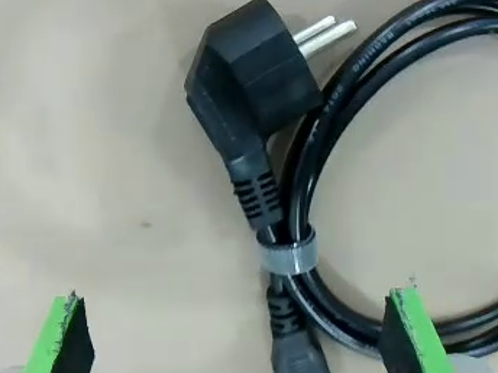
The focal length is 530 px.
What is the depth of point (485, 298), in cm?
21.6
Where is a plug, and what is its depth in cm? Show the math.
Location: (252, 86)
Opposite edges: (185, 80), (292, 121)
Apparent size = √((292 − 185)² + (121 − 80)²) = 115 px
Actual size ≈ 3.3 cm
Depth = focal length × actual size / apparent size = 530 × 3.3 / 115 = 15.2 cm
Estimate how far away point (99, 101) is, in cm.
16.8
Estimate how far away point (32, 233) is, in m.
0.18
